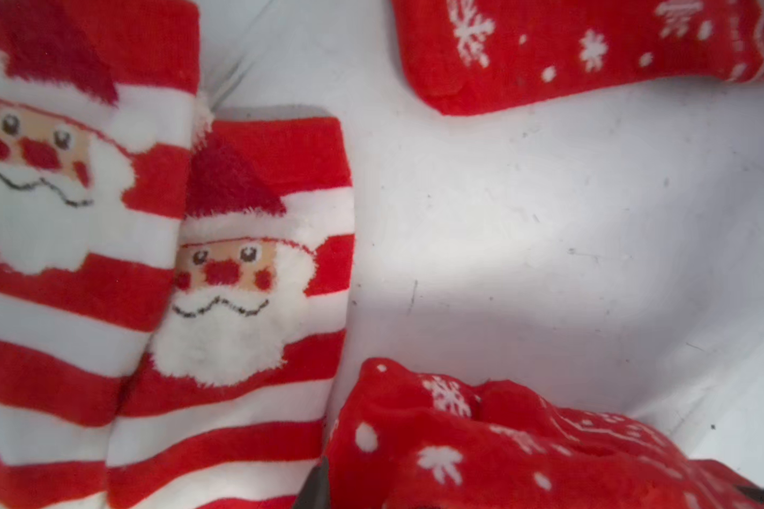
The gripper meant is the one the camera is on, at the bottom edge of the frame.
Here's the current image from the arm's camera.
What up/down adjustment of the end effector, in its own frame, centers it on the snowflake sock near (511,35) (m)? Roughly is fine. Just 0.10 metres up.
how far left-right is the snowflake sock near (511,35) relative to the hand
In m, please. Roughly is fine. Approximately 0.05 metres to the right.
